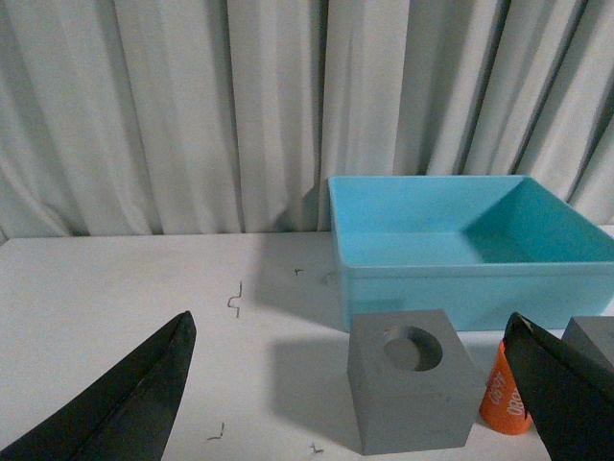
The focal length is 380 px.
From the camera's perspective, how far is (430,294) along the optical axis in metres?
0.407

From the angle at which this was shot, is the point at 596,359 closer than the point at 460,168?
Yes

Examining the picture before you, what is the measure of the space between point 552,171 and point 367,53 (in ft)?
1.188

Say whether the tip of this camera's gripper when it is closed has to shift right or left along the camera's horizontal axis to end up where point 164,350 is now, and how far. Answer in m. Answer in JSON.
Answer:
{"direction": "left", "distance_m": 0.040}

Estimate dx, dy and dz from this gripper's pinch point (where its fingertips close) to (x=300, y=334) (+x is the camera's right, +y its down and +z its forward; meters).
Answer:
(-0.016, 0.094, 0.347)

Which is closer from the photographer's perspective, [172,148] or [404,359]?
[404,359]

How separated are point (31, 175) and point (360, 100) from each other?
49.8 centimetres

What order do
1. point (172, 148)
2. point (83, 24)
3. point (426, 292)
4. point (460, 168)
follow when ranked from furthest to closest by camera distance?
point (460, 168) > point (172, 148) > point (83, 24) > point (426, 292)

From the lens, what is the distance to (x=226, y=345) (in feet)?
1.427

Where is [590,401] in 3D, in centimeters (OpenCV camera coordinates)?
(5.5, 3.2, 7.3)

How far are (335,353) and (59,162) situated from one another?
48.1 cm

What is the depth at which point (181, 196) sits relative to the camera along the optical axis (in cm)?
59.8

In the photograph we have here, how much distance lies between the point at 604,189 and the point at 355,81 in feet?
1.527

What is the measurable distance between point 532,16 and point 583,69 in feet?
0.358

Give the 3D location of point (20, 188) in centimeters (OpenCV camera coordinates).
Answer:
(-43.2, -7.2, 57.3)

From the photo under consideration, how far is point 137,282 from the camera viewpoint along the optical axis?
1.743ft

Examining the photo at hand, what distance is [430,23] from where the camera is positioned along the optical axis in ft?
1.582

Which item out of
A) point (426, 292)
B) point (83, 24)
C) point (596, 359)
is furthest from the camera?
point (83, 24)

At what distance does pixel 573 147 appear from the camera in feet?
1.912

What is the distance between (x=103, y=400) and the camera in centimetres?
6.8

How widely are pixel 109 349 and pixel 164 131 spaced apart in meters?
0.294

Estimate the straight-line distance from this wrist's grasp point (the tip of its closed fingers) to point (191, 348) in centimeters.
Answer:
4.0

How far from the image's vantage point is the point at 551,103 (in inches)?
21.33

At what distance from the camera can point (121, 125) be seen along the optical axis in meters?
0.534

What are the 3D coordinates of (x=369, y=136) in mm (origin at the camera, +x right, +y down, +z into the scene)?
(90, -141, 545)

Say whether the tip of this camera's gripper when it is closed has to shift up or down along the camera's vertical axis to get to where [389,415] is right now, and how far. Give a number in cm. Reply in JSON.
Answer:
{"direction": "down", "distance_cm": 11.8}

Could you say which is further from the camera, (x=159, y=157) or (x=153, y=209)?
(x=153, y=209)
